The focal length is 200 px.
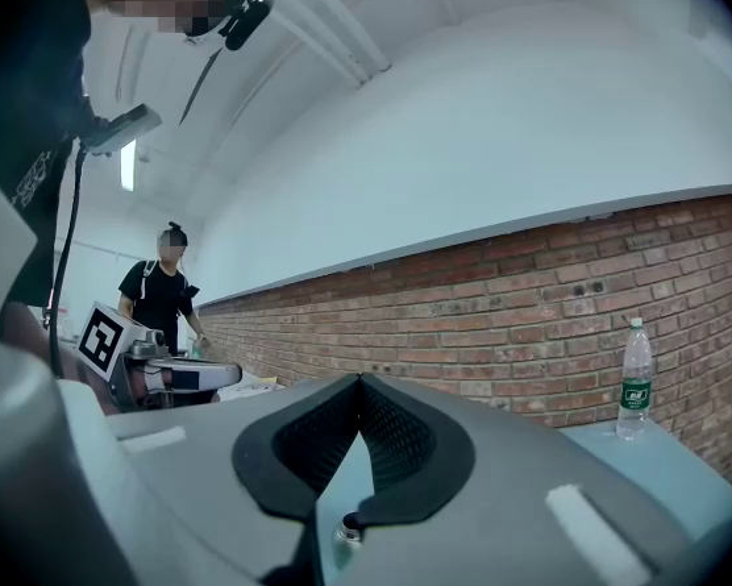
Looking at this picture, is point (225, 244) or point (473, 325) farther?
point (225, 244)

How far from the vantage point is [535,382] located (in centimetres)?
48.1

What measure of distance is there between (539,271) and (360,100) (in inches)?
53.19

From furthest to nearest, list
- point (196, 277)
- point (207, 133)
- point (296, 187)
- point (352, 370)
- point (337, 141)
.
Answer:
point (196, 277), point (207, 133), point (296, 187), point (337, 141), point (352, 370)

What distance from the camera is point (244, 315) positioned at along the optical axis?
1614 millimetres

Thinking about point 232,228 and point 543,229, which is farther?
point 232,228

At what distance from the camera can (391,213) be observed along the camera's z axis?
710 mm

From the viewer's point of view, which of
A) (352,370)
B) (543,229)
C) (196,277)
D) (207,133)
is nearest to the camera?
(543,229)

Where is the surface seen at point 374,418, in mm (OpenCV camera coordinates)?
(4, 63, 92)

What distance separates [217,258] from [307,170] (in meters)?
1.69

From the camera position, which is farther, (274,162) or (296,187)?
(274,162)

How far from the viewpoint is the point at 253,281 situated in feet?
4.31

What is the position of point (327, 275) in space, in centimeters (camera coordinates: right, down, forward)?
(-20.6, -9.0, 104.2)

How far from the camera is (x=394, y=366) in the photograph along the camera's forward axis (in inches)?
30.04

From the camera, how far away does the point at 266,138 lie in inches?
63.72

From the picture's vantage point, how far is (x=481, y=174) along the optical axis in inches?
20.89

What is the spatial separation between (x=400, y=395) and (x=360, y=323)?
0.80 m

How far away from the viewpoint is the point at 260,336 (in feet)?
4.58

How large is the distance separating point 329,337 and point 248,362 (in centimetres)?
99.7

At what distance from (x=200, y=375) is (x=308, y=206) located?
1.06m

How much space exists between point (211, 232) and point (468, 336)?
11.464ft

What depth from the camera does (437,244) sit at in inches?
25.39

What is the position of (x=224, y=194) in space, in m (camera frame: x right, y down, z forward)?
(-2.090, -1.441, 2.382)
